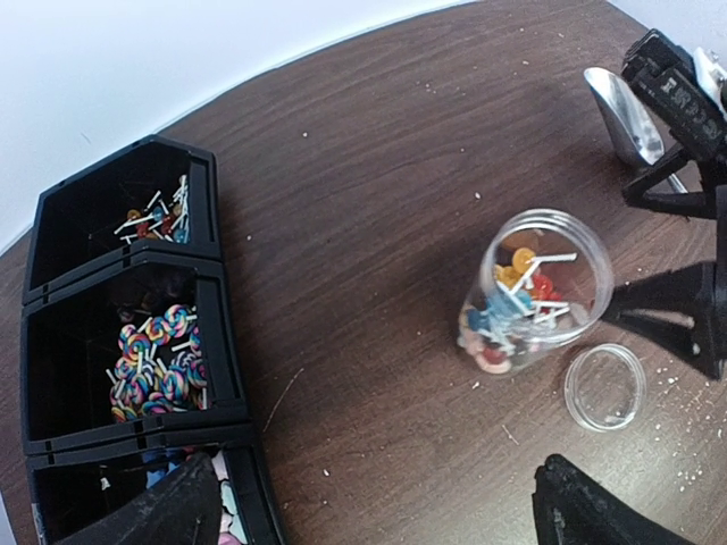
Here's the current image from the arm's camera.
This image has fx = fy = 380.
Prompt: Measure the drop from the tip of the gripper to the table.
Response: 0.165 m

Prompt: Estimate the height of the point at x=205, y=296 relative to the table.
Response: 0.040 m

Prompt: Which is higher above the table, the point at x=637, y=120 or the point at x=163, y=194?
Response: The point at x=637, y=120

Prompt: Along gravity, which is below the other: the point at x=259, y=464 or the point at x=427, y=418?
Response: The point at x=427, y=418

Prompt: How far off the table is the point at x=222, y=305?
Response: 0.033 m

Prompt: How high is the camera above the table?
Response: 0.271 m

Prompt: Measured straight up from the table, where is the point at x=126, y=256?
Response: 0.080 m

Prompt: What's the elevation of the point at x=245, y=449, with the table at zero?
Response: 0.036 m

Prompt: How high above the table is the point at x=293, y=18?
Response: 0.044 m

